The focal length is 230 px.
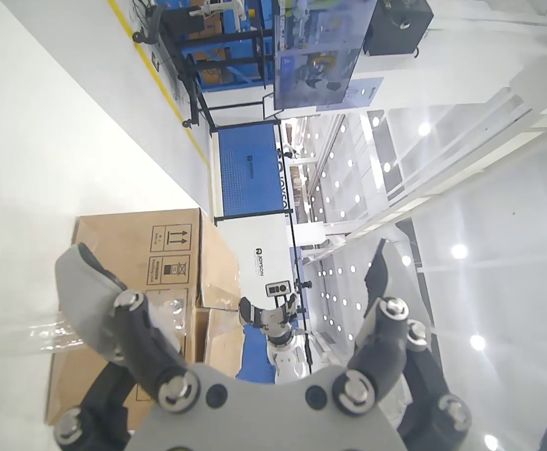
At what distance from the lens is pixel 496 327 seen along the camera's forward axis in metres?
3.677

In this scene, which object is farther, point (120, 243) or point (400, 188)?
point (400, 188)

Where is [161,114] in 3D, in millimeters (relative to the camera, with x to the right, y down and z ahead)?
(-994, -993, 2042)

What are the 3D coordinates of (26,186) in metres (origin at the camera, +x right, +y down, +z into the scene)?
(-0.247, -0.039, 0.213)

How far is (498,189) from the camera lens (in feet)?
12.838

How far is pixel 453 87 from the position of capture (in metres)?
3.337

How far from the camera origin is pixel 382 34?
9.097 feet

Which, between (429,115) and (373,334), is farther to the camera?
(429,115)

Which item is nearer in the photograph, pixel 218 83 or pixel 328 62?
pixel 328 62

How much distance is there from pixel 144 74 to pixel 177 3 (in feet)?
3.086

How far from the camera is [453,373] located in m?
4.269

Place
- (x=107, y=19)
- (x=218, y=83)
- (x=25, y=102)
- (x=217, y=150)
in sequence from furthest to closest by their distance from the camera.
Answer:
(x=217, y=150)
(x=218, y=83)
(x=107, y=19)
(x=25, y=102)

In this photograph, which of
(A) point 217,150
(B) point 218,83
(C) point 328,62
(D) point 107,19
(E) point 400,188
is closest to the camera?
(D) point 107,19

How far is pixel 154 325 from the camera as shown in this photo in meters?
0.074

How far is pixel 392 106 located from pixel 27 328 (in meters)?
4.517

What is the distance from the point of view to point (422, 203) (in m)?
5.264

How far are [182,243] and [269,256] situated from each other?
2.980 metres

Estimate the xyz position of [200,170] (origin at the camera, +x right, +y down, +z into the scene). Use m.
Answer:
(-0.950, -0.713, 3.013)

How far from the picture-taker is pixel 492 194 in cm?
400.6

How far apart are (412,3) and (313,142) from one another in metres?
3.352

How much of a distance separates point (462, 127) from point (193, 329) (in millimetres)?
5401

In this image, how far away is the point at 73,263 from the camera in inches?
3.15

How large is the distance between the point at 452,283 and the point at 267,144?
4.504 m
